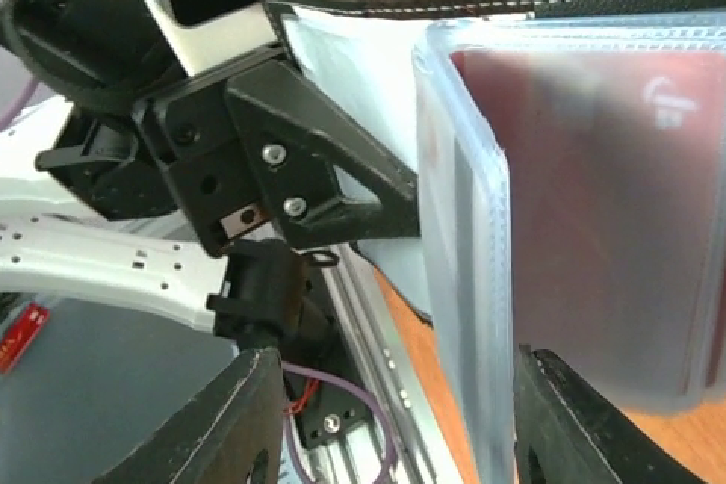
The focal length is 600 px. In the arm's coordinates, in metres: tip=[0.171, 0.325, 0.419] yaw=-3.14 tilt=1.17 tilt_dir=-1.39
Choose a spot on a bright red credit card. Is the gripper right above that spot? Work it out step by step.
Bright red credit card: at (595, 189)
Spot straight below the gripper: below the picture
Error right in the picture ≈ 0.036 m
Error up in the picture ≈ 0.039 m
Picture right, in the arm's axes = (cos(yaw), sin(yaw)) = (cos(-3.14), sin(-3.14)) = (-1.000, -0.002)
Picture up, in the arm's axes = (-sin(yaw), cos(yaw)) = (0.002, -1.000)
Move = error right × picture right + error up × picture up = 0.036 × (-1.000, -0.002) + 0.039 × (0.002, -1.000) = (-0.036, -0.039) m
Target = tip + move = (0.171, 0.325) + (-0.036, -0.039) = (0.135, 0.286) m
Distance to move = √((-0.036)² + (-0.039)²) = 0.053 m
Lined up (within 0.02 m)? 0.053 ≥ 0.02, so no
